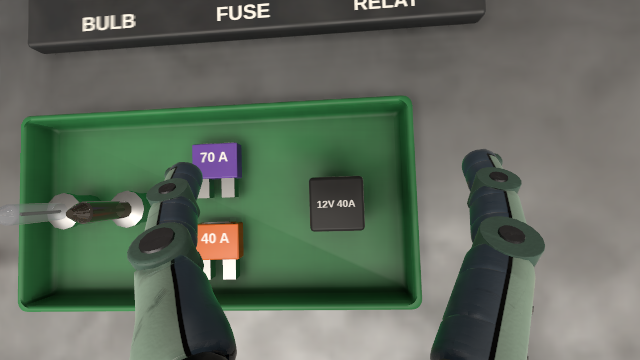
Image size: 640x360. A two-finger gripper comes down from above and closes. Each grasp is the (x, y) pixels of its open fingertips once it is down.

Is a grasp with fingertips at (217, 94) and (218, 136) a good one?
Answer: Yes

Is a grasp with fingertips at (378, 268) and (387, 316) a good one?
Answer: No

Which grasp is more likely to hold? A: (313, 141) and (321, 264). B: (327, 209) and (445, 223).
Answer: A

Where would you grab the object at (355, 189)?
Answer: [[297, 201], [378, 201]]

